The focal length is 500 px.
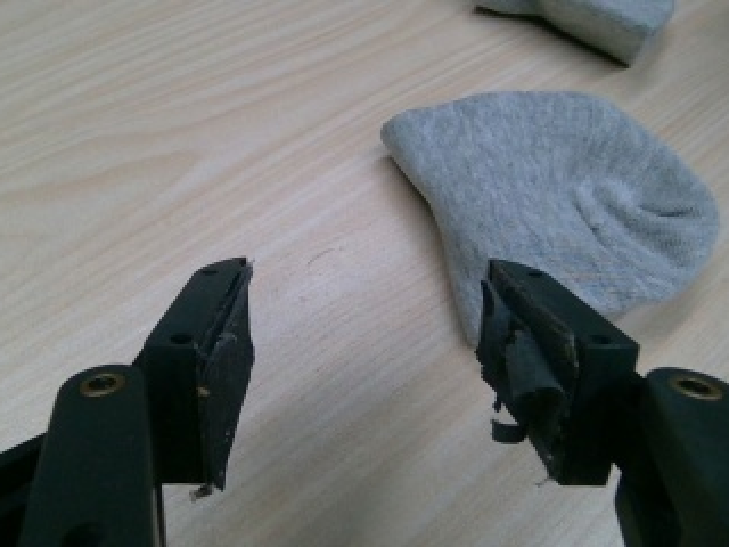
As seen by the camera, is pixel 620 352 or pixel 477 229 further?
pixel 477 229

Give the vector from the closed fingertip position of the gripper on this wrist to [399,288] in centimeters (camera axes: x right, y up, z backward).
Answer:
(0.9, 0.3, -3.1)

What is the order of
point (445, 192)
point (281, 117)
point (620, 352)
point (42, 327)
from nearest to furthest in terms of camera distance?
1. point (620, 352)
2. point (42, 327)
3. point (445, 192)
4. point (281, 117)

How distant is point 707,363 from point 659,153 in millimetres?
65

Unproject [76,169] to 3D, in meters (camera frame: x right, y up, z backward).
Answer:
(-0.096, 0.035, -0.157)

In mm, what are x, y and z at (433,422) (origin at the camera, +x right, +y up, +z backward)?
(17, -37, -124)

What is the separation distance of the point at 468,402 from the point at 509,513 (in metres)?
0.027

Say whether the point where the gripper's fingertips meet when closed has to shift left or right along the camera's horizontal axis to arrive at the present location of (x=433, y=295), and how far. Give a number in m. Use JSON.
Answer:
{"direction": "right", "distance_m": 0.019}

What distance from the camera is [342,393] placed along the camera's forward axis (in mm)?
126

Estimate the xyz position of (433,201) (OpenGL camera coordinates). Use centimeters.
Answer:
(2.1, 2.2, -15.3)

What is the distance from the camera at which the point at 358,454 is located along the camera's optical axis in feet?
0.386

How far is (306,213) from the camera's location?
15.7cm

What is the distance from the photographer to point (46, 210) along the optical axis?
14.7 cm

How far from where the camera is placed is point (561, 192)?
158 mm

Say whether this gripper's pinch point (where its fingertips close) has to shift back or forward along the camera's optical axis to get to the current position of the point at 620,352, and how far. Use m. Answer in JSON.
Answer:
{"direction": "back", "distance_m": 0.043}

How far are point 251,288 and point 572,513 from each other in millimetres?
97

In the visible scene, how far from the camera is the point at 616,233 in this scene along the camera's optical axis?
0.156 meters

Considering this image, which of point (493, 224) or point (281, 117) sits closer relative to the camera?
point (493, 224)

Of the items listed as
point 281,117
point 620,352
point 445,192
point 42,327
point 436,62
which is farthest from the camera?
point 436,62

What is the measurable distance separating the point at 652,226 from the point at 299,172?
111 millimetres

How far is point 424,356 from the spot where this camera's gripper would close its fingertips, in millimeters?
29

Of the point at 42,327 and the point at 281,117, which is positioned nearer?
the point at 42,327

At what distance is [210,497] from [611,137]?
0.510 ft

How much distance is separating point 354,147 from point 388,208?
30 mm

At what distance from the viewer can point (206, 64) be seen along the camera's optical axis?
0.637 ft

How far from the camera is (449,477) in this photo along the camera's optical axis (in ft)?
0.385

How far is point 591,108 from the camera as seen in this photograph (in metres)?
0.165
